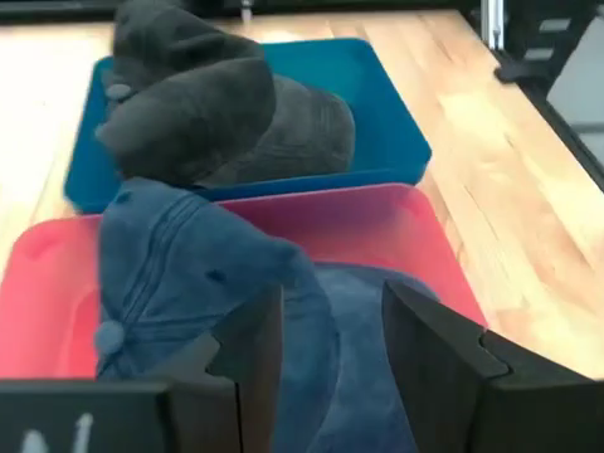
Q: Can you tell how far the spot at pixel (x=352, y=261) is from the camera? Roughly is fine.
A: 32 centimeters
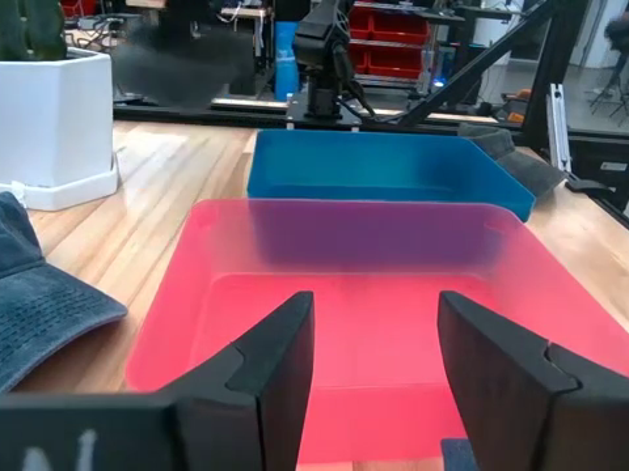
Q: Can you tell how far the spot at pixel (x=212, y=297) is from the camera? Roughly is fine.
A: 34 centimeters
